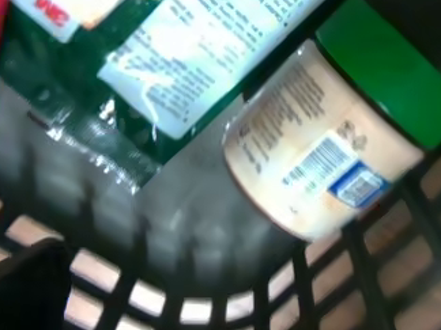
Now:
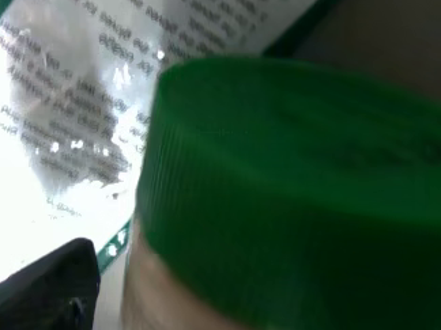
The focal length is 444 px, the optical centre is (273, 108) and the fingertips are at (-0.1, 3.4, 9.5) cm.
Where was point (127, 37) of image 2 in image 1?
out of view
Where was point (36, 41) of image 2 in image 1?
out of view
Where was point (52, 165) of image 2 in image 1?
[203, 47]
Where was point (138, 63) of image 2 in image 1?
out of view
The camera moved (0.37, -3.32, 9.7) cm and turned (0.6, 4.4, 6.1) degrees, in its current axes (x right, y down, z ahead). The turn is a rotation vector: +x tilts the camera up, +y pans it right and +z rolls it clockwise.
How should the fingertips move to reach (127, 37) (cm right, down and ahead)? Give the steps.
In image 1: out of view, so can't triangulate
Depth ≈ 9.8 cm
Right of the camera = (x − centre x) × depth ÷ focal length = (127 − 273) × 9.8 ÷ 444 = -3.2 cm
Down from the camera = (y − centre y) × depth ÷ focal length = (37 − 108) × 9.8 ÷ 444 = -1.6 cm
From the fingertips = (right, down, depth) − fingertips = (-3.2, -1.6, 9.8) − (-0.1, 3.4, 9.5) = (-3.1, -5.0, 0.3) cm
Between the fingers? no
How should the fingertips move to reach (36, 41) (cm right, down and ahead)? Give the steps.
In image 1: out of view, so can't triangulate
Depth ≈ 9.6 cm
Right of the camera = (x − centre x) × depth ÷ focal length = (36 − 273) × 9.6 ÷ 444 = -5.1 cm
Down from the camera = (y − centre y) × depth ÷ focal length = (41 − 108) × 9.6 ÷ 444 = -1.4 cm
From the fingertips = (right, down, depth) − fingertips = (-5.1, -1.4, 9.6) − (-0.1, 3.4, 9.5) = (-5.0, -4.8, 0.1) cm
Between the fingers? no
